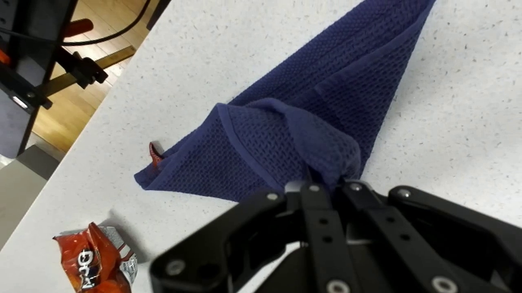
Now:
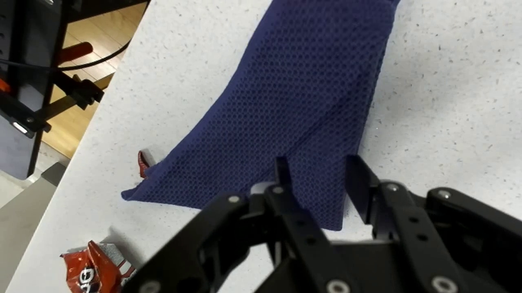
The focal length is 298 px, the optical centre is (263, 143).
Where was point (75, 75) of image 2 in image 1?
[75, 52]
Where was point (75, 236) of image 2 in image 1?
[71, 218]
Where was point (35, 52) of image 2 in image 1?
[40, 24]
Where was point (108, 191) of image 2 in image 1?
[113, 172]
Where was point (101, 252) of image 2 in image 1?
[102, 234]
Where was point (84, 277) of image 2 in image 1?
[82, 260]
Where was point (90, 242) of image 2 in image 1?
[91, 224]
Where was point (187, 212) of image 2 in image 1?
[194, 196]
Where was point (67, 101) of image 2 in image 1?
[66, 79]
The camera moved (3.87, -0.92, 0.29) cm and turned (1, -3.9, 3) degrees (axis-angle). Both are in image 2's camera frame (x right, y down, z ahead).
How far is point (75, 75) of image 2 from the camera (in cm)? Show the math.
Match in image 1: (75, 52)
Lens distortion: small
Corrected for the turn = (75, 52) rotated by (-1, 3.9, -3) degrees = (99, 70)
Disparity in x = 99 - 75 = 24 px
Pixels from centre = 99 - 263 = -164 px
Depth = (focal length * move right - pixels from centre * move ahead) / disparity = (298 * 3.87 - (-164) * 0.29) / 24 = (1153.26 - (-47.56)) / 24 = 1200.82 / 24 = 50.0 cm
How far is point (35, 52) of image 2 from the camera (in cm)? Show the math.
Match in image 1: (40, 24)
Lens distortion: small
Corrected for the turn = (40, 24) rotated by (-1, 3.9, -3) degrees = (66, 46)
Disparity in x = 66 - 35 = 31 px
Pixels from centre = 66 - 263 = -197 px
Depth = (focal length * move right - pixels from centre * move ahead) / disparity = (298 * 3.87 - (-197) * 0.29) / 31 = (1153.26 - (-57.13)) / 31 = 1210.39 / 31 = 39.0 cm
